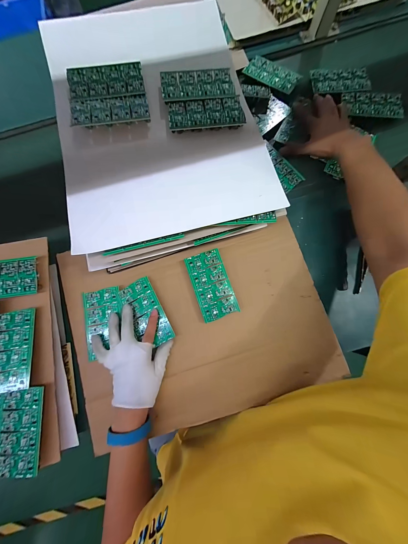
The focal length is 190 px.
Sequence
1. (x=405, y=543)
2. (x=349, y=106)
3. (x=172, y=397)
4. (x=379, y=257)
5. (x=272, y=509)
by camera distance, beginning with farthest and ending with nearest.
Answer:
(x=349, y=106)
(x=172, y=397)
(x=379, y=257)
(x=272, y=509)
(x=405, y=543)

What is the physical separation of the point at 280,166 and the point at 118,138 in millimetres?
341

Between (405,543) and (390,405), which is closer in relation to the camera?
(405,543)

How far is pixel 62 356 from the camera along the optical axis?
1.254 feet

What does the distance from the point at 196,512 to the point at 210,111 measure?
56.6cm

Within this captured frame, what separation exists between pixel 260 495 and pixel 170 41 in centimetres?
75.8

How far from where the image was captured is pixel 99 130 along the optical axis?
345 mm

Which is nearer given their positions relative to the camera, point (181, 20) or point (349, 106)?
point (181, 20)

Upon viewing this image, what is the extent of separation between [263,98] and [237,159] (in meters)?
0.264

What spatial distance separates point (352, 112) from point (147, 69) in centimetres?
47.3

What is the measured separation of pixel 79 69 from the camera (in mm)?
359

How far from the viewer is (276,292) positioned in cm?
40.0

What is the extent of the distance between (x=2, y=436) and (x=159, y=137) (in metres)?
0.589

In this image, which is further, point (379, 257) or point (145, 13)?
point (145, 13)

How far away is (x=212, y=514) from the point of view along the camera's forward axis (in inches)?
7.73

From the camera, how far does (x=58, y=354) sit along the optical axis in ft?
1.228

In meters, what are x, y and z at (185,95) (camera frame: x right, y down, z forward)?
(-0.035, -0.327, 0.356)

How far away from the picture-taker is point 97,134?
1.132 ft

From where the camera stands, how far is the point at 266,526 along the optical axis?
0.529ft

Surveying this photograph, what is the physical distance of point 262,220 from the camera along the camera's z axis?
32.4 cm

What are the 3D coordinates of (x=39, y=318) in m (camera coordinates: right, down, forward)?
(-0.311, 0.088, 0.365)

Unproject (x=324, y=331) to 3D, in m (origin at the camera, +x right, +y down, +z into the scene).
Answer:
(0.236, 0.116, 0.377)

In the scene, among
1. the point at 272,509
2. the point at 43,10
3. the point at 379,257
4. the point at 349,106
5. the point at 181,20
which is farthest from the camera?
the point at 43,10
